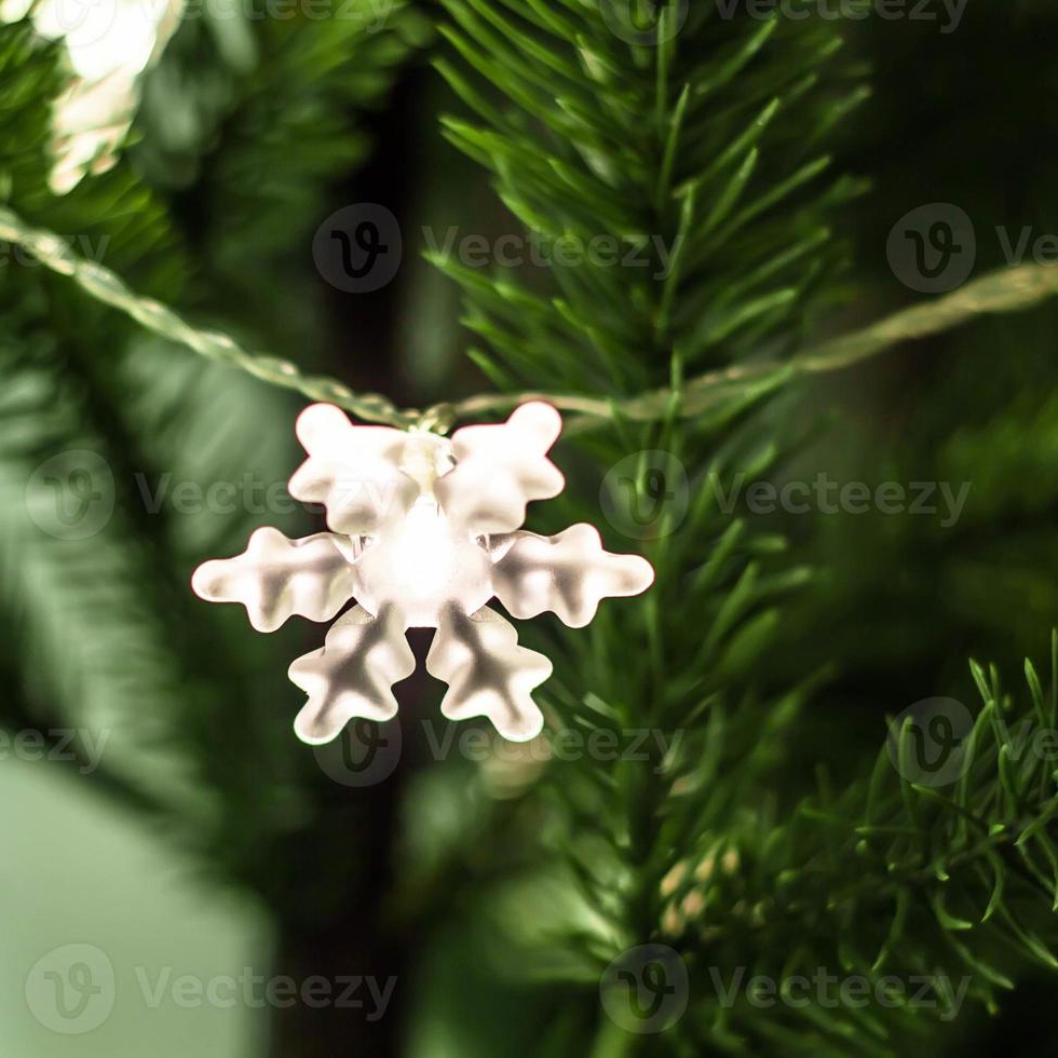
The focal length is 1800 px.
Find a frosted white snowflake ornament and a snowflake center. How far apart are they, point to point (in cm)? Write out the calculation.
Frosted white snowflake ornament: pixel (421, 567), depth ≈ 16.5 cm
Snowflake center: pixel (422, 567), depth ≈ 16.5 cm
Offset in the image plane ≈ 0.0 cm
Depth offset = 16.5 - 16.5 = 0.0 cm
Total distance = √(offset in the image plane² + depth offset²) = √(0.0² + 0.0²) = 0.0 cm
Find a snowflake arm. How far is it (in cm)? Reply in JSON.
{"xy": [282, 578], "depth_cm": 16.8}
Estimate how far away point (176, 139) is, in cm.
22.2
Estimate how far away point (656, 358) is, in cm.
17.6
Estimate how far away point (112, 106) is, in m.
0.211
